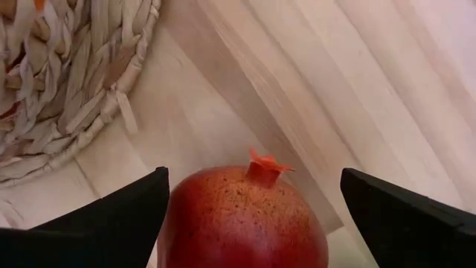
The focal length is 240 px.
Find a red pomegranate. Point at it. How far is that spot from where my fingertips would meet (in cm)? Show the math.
Where the fingertips would meet: at (259, 176), depth ≈ 10.9 cm
Red pomegranate: at (245, 219), depth ≈ 8.8 cm
Ahead = object depth - fingertip depth = 8.8 - 10.9 = -2.1 cm
Right of the fingertips ≈ -0.7 cm
Down from the fingertips ≈ 1.2 cm
Distance = √(ahead² + right² + down²) = √((-2.1)² + (-0.7)² + 1.2²) = 2.5 cm
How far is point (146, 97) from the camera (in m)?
0.162
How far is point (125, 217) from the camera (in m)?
0.069
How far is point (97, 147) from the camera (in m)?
0.173
